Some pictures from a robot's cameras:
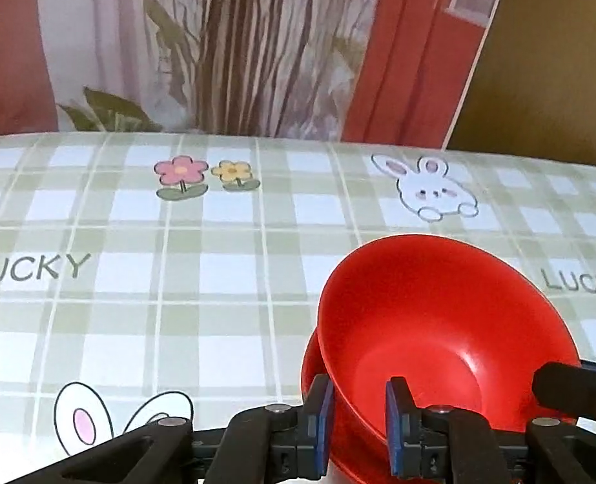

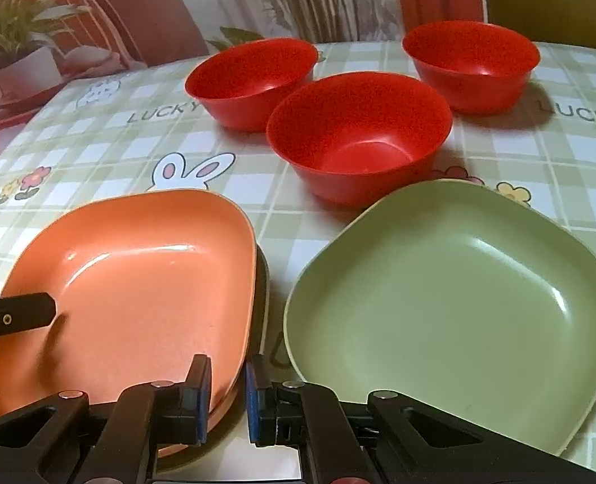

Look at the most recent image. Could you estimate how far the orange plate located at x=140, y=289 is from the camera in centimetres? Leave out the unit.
19.8
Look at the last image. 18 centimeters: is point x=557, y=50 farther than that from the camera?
yes
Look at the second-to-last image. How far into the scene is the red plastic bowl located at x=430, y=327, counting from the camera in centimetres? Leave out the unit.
21.6
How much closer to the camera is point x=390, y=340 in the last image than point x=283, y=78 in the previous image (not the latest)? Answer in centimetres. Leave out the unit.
21.5
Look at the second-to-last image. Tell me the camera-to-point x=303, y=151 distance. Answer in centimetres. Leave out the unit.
41.0
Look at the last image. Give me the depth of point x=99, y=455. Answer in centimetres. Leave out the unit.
5.8
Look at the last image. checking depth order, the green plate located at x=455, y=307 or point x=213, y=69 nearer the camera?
green plate located at x=455, y=307
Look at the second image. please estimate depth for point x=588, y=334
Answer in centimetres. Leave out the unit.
17.1
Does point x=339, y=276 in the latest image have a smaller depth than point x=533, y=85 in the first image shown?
yes
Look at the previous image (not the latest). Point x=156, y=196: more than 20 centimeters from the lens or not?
yes
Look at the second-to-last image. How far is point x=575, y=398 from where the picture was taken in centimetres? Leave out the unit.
15.5
